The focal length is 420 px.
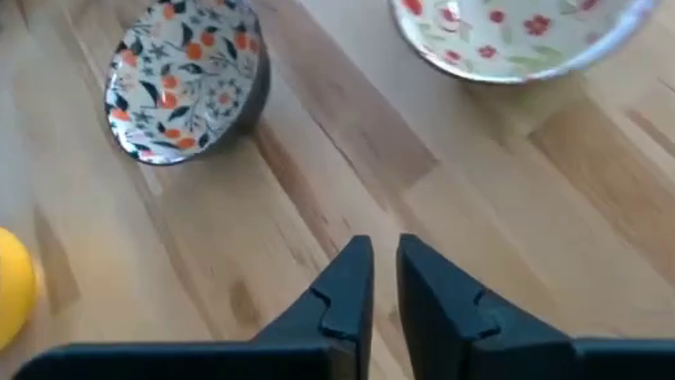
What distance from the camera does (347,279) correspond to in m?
0.078

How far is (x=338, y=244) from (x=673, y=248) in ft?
0.560

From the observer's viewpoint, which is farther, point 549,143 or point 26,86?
point 26,86

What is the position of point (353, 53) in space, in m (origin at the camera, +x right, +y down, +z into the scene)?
(0.011, -0.091, 0.279)

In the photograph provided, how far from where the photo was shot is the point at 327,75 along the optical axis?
11.13 inches

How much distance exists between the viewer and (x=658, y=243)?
0.647ft

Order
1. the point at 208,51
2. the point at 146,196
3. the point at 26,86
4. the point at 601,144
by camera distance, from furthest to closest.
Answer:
the point at 26,86
the point at 146,196
the point at 208,51
the point at 601,144

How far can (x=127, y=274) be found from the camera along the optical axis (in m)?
0.313

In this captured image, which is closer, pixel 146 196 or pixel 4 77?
pixel 146 196

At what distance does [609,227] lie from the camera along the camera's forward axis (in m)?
0.206

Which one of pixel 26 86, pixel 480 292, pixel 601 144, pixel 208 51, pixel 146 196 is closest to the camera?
pixel 480 292

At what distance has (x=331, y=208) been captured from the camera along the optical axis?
0.864 ft

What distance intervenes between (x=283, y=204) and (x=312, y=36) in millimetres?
119

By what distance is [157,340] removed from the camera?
0.293 meters

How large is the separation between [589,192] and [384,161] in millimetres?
112

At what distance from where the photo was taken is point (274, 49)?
30.4 centimetres

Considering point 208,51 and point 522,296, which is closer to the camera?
point 522,296

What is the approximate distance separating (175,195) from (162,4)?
132 millimetres

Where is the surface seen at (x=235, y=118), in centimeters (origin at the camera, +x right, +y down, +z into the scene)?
(-6.0, -4.2, 24.9)

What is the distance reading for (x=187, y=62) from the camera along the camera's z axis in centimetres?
30.0

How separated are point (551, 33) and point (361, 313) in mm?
222

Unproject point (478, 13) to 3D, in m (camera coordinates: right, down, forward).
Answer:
(0.083, -0.104, 0.242)

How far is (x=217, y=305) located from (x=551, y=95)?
0.790 feet
